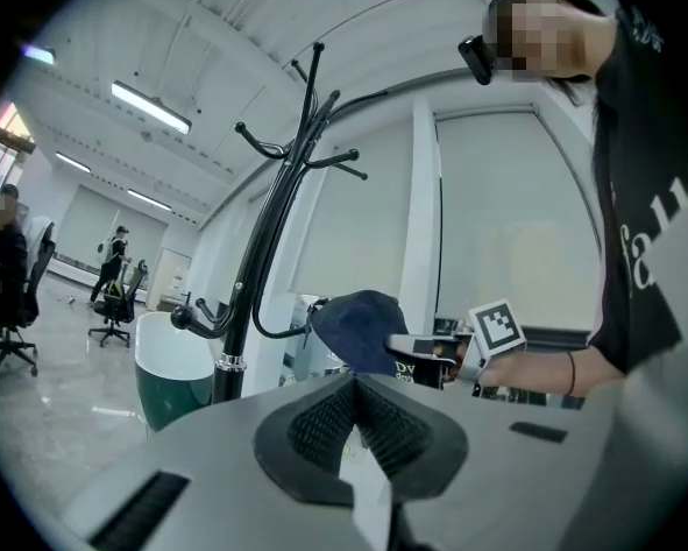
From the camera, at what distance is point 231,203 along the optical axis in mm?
2818

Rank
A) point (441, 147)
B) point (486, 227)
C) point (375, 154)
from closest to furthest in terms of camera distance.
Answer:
1. point (486, 227)
2. point (441, 147)
3. point (375, 154)

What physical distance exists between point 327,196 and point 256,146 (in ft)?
3.465

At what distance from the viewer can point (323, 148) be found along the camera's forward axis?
4.711ft

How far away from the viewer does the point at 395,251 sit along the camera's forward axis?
2.634 feet

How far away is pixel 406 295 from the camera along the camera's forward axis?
0.551m

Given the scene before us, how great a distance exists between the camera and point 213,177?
7.695ft

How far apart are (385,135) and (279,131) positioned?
1329 mm

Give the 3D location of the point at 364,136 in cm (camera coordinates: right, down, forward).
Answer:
(17.0, -120.6, 130.5)

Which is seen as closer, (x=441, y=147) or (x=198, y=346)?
(x=441, y=147)

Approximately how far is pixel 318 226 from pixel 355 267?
49.4cm

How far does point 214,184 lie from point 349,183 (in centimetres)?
300.2

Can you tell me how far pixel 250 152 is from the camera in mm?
2030

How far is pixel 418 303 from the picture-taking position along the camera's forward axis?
52.0cm

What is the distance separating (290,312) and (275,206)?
0.994 metres

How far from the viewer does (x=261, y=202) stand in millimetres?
2318

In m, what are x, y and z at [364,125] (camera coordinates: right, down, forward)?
(0.169, -1.318, 1.276)

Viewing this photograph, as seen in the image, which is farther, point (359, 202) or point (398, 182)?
point (359, 202)

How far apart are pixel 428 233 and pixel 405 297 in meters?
0.242

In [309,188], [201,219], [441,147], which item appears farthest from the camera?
[201,219]

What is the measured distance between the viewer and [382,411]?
0.072m

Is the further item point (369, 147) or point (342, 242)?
point (369, 147)

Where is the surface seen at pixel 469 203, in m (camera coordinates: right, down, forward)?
(0.603, -0.358, 0.708)
